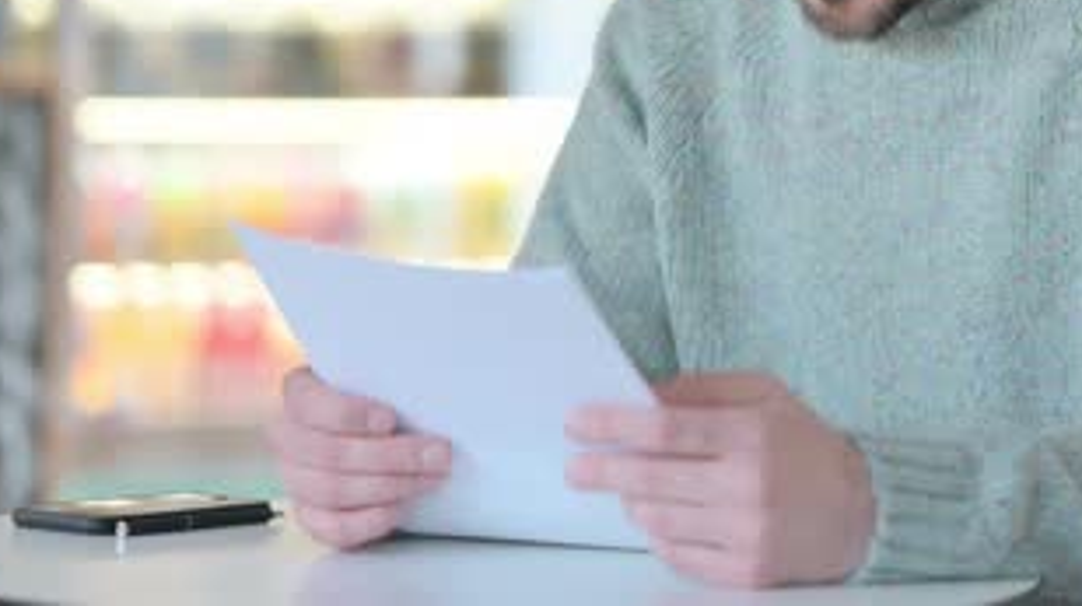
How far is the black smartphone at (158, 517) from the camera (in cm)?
203.3
